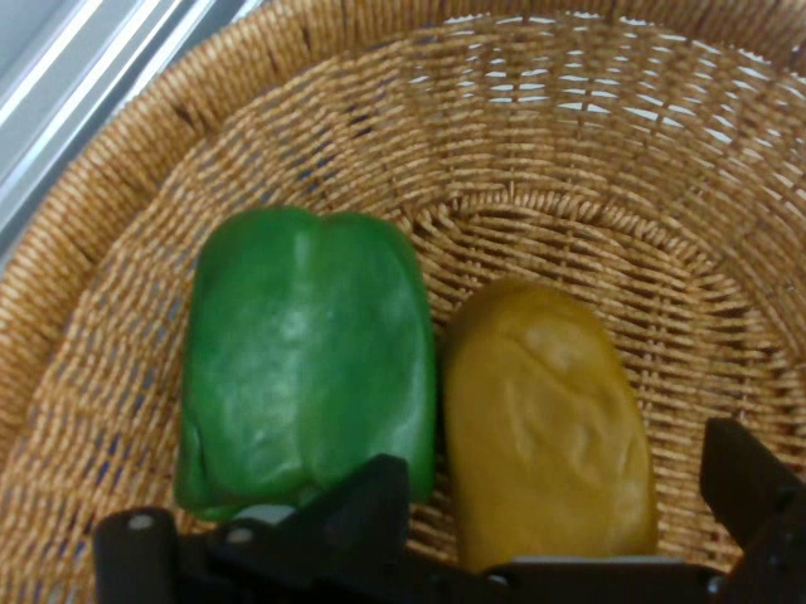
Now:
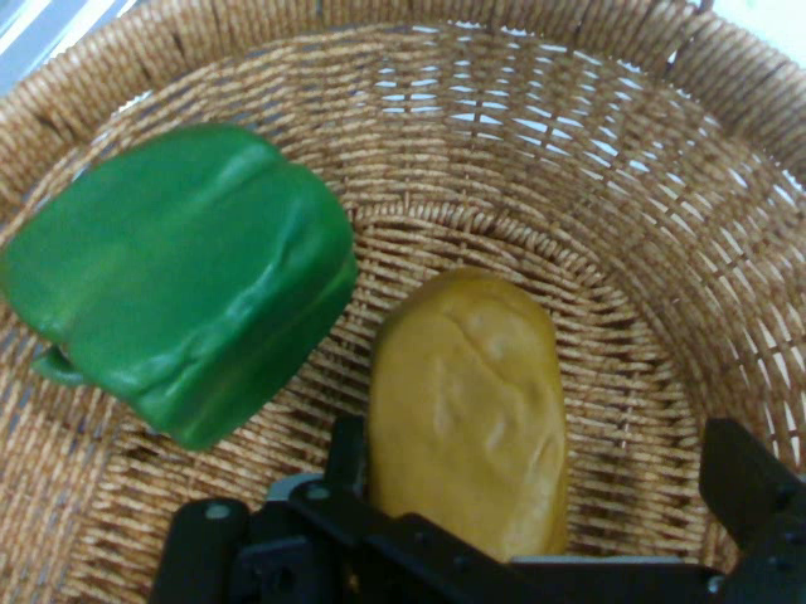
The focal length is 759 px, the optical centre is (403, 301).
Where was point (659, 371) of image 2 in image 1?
[774, 360]
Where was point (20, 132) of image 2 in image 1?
[159, 123]
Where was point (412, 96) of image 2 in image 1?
[521, 86]
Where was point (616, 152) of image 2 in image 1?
[730, 140]
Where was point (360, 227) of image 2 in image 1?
[466, 215]
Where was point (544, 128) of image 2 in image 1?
[655, 117]
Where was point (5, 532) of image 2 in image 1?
hidden
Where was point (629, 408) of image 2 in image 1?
[743, 395]
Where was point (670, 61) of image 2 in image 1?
[795, 49]
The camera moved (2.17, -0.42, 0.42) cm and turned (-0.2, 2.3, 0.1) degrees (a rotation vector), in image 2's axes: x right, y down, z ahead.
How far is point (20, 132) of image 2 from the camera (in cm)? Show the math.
Match in image 1: (159, 123)
Lens distortion: small
Corrected for the turn = (159, 123) rotated by (0.2, -2.3, -0.1) degrees = (124, 118)
Parallax in x = 124 − 20 = 104 px
Pixels from centre = 124 − 403 = -279 px
Depth = (focal length × move right − pixels from centre × move ahead) ÷ parallax = (759 × 2.17 − (-279) × 0.42) ÷ 104 = (1647.03 − (-117.18)) ÷ 104 = 1764.21 ÷ 104 = 17.0 cm
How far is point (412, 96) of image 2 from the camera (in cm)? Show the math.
Match in image 1: (521, 86)
Lens distortion: small
Corrected for the turn = (521, 86) rotated by (0.2, -2.3, -0.1) degrees = (490, 84)
Parallax in x = 490 − 412 = 78 px
Pixels from centre = 490 − 403 = 87 px
Depth = (focal length × move right − pixels from centre × move ahead) ÷ parallax = (759 × 2.17 − 87 × 0.42) ÷ 78 = (1647.03 − 36.54) ÷ 78 = 1610.49 ÷ 78 = 20.6 cm
